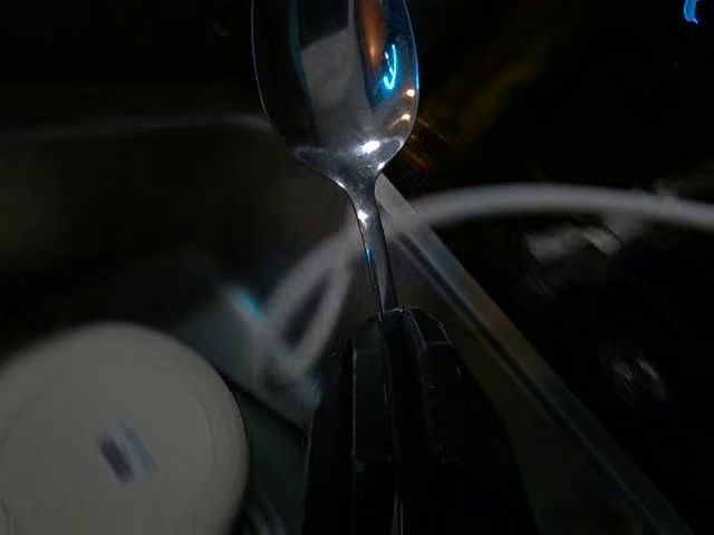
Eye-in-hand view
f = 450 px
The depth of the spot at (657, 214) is 23.3 centimetres.
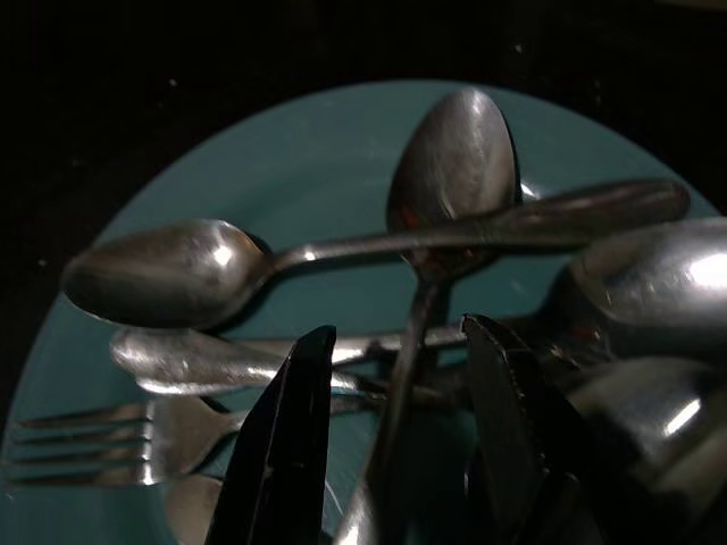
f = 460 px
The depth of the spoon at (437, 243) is 10.7 centimetres.
